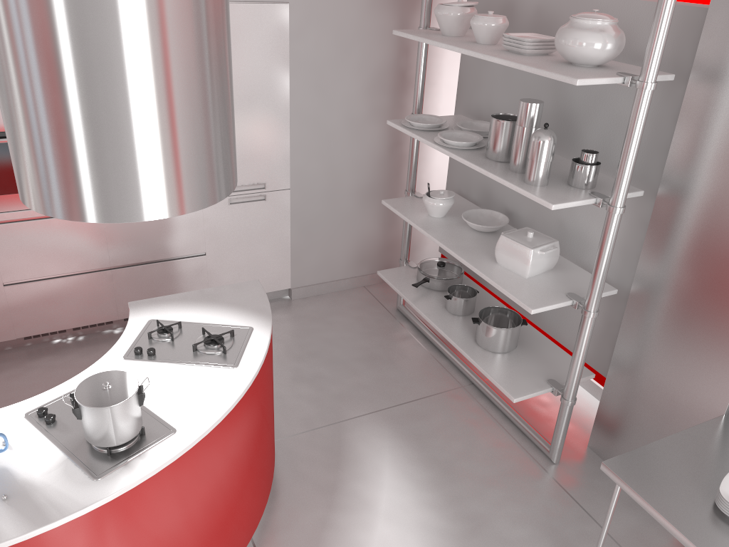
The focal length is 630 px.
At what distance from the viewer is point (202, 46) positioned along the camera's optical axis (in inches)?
65.3

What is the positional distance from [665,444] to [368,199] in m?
2.72

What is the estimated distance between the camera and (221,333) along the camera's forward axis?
2583mm

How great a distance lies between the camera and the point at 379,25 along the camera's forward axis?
4071 mm

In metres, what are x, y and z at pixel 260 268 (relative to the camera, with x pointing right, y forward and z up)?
(-0.74, 4.46, 0.03)

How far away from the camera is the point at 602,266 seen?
9.08 feet

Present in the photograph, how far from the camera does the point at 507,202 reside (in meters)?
3.81

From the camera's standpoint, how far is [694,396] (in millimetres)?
2765

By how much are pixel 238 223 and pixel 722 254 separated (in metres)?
2.86

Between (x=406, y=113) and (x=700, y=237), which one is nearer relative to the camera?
(x=700, y=237)

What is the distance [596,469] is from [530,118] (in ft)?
5.99

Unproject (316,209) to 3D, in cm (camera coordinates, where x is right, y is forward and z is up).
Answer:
(-34, 446, 45)

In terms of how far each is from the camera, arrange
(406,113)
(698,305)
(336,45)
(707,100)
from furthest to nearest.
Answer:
(406,113) → (336,45) → (698,305) → (707,100)

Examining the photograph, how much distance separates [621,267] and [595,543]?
50.9 inches

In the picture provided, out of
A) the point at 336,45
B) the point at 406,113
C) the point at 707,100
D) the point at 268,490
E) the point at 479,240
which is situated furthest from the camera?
the point at 406,113

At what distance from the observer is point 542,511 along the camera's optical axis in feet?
9.88

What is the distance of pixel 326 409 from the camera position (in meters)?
3.59

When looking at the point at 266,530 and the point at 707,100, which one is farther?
the point at 266,530

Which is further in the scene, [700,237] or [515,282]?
[515,282]

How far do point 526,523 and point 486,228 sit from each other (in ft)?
5.08

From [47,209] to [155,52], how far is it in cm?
53

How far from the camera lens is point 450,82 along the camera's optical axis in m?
4.49

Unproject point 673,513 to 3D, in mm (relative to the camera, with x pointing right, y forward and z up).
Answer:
(1054, 2157, -821)
